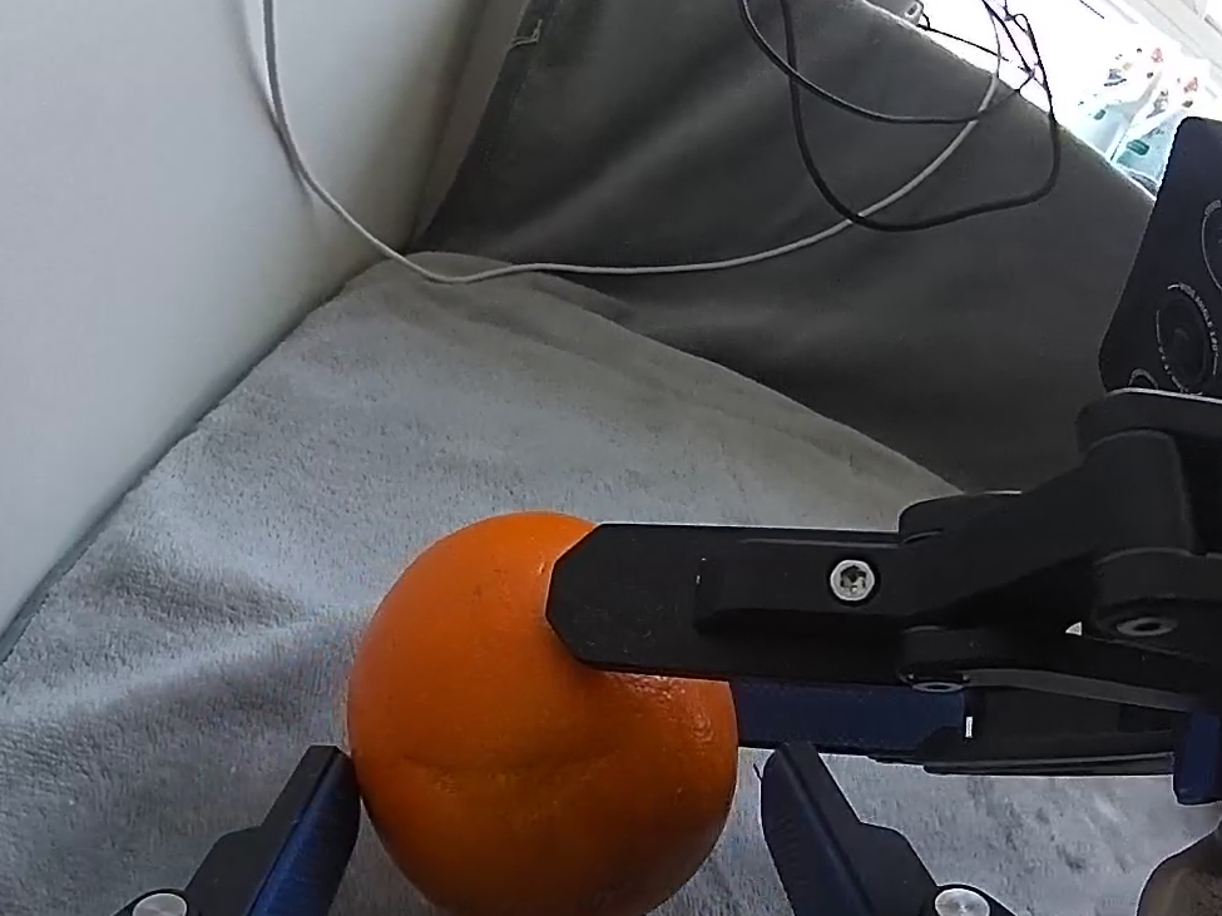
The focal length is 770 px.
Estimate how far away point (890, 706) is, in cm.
13.6
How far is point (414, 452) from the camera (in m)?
0.229
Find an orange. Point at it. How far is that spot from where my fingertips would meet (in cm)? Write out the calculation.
Where the fingertips would meet: at (561, 758), depth: about 13.1 cm
Orange: at (545, 795), depth: about 9.6 cm
Ahead = object depth - fingertip depth = 9.6 - 13.1 = -3.5 cm
Right of the fingertips: about -0.2 cm
Down from the fingertips: about -0.4 cm
Total distance = sqrt(ahead^2 + right^2 + down^2) = sqrt((-3.5)^2 + (-0.2)^2 + (-0.4)^2) = 3.5 cm
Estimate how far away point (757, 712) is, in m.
0.142
